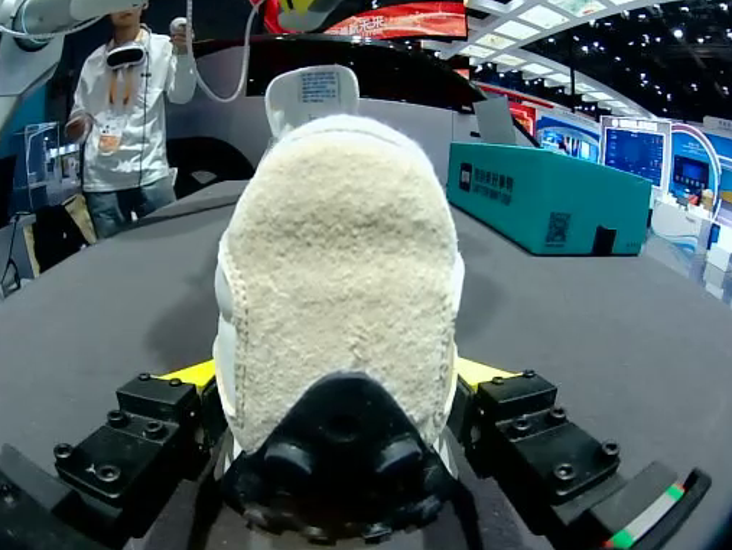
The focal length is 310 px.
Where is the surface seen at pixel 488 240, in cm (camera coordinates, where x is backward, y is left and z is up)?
(-42.3, -18.1, 4.8)

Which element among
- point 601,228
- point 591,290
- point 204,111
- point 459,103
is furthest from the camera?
point 459,103

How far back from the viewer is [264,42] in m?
1.922

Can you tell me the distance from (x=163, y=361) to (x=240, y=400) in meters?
0.121

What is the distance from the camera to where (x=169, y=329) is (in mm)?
179

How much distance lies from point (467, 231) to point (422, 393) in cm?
42.2

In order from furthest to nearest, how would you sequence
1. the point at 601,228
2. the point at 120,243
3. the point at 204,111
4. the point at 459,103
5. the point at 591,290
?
the point at 459,103
the point at 204,111
the point at 601,228
the point at 120,243
the point at 591,290

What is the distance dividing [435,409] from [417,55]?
279.5 cm

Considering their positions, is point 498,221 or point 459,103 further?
point 459,103

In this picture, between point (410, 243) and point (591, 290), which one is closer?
point (410, 243)

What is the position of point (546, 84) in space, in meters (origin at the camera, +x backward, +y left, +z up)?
(-4.539, -3.809, 3.718)

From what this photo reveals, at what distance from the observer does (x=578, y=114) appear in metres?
4.477

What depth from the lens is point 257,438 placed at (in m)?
0.068

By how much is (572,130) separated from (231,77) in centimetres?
579.1

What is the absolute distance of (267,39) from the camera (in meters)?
1.915

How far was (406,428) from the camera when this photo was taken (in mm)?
64

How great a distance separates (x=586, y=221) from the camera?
14.06 inches

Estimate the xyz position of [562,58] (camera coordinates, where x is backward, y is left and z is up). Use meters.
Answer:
(-4.136, -4.227, 4.262)

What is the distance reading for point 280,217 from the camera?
0.238 ft

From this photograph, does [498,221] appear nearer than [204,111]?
Yes

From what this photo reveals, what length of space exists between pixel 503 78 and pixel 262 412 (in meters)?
6.430

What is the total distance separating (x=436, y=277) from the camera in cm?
7.9

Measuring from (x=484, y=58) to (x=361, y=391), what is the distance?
20.971ft
